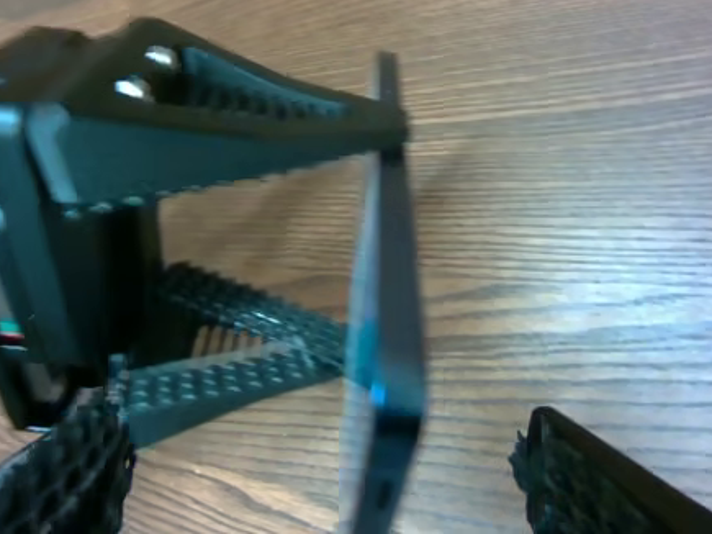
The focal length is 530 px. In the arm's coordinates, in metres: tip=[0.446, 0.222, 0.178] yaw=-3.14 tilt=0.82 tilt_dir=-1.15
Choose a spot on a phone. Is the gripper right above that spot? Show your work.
Phone: pixel (388, 334)
Where the gripper would land: (486, 414)
Error right in the image ≈ 0.015 m (measured in the arm's xy plane; from this camera angle, the point appears left of the landing spot)
Error up in the image ≈ 0.015 m
Image right, in the arm's axes = (cos(yaw), sin(yaw)) = (cos(-3.14), sin(-3.14)) = (-1.000, -0.002)
Image up, in the arm's axes = (-sin(yaw), cos(yaw)) = (0.002, -1.000)
Move = error right × image right + error up × image up = 0.015 × (-1.000, -0.002) + 0.015 × (0.002, -1.000) = (-0.015, -0.015) m
New position = tip + move = (0.446, 0.222) + (-0.015, -0.015) = (0.431, 0.207) m
Distance to move = √((-0.015)² + (-0.015)²) = 0.021 m
Lined up (within 0.02 m)? 0.021 ≥ 0.02, so no
